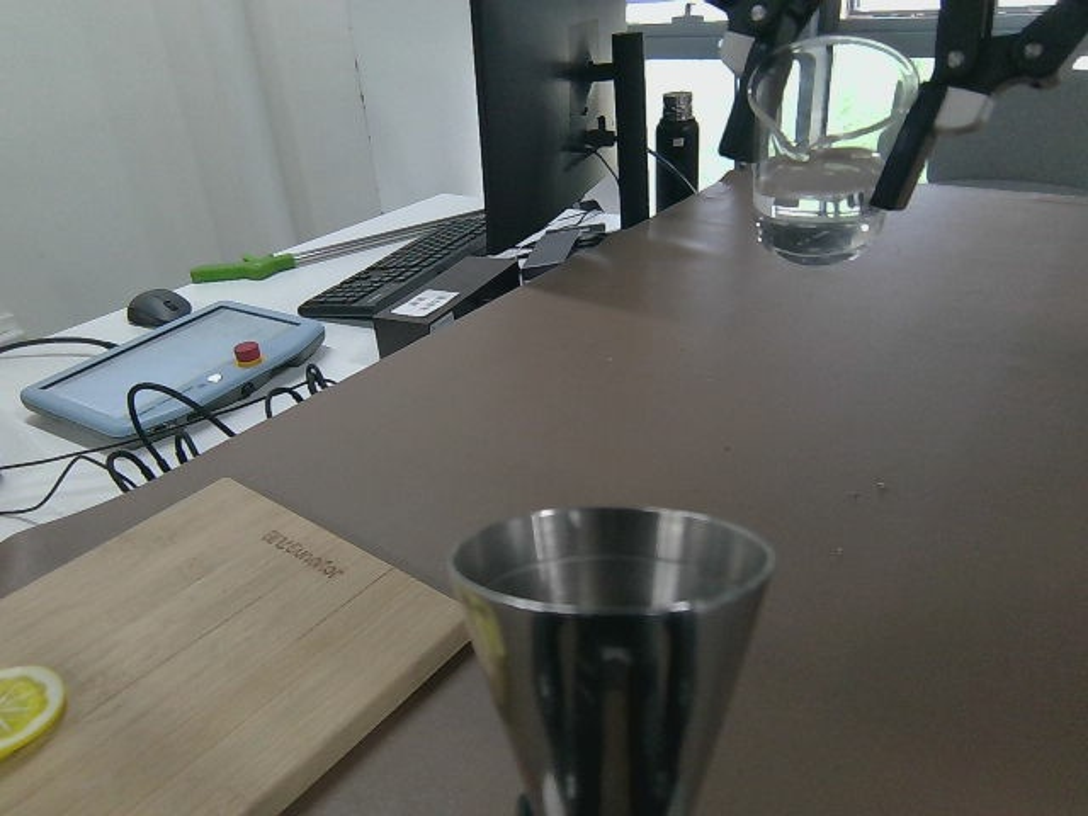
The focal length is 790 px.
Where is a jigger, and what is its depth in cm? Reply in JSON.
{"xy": [609, 616], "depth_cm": 10.1}
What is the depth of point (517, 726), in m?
0.118
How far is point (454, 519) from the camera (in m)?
0.516
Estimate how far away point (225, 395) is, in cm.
86.7
